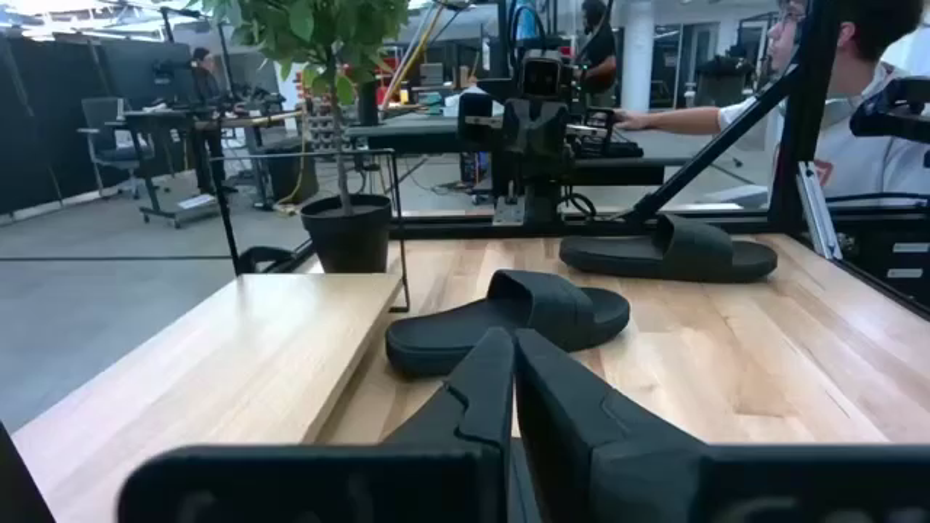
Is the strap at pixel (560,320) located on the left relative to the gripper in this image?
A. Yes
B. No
B.
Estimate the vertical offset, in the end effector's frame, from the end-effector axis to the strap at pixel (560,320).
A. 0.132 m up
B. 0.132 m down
B.
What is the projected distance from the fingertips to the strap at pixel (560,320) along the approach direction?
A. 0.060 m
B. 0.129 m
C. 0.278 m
C.
